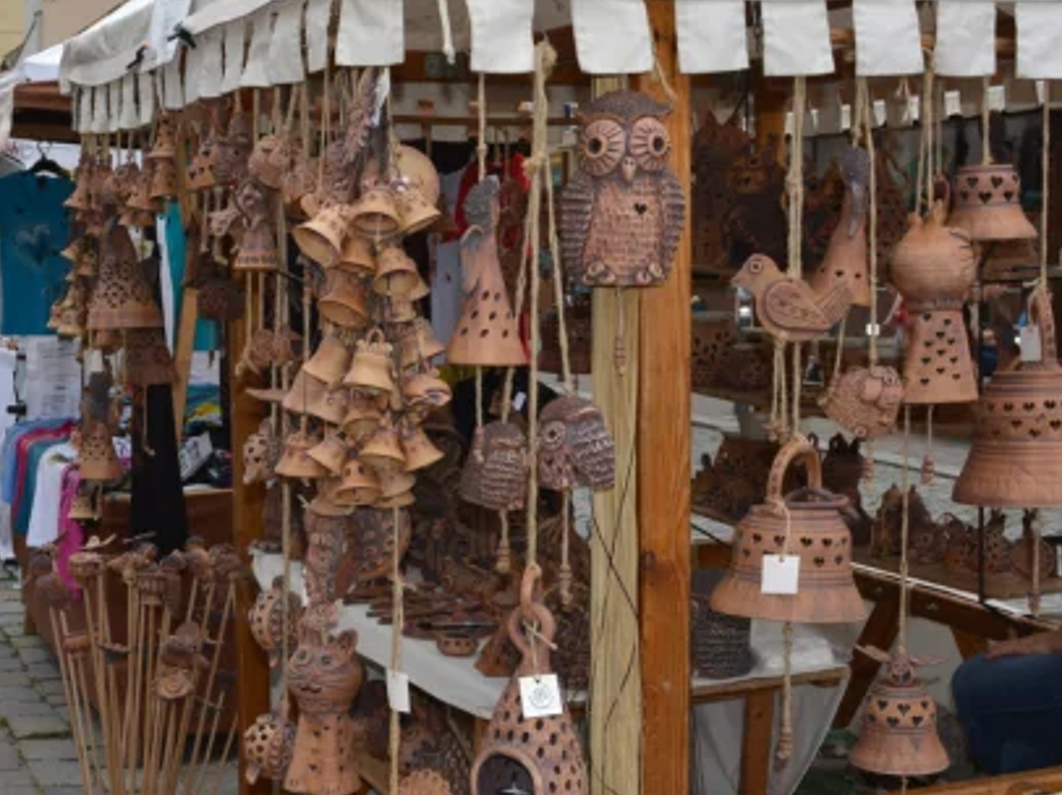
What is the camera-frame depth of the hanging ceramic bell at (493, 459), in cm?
317.6
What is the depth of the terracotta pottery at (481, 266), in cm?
324.5
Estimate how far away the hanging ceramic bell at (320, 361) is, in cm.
323.2
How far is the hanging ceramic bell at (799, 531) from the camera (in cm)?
325.8
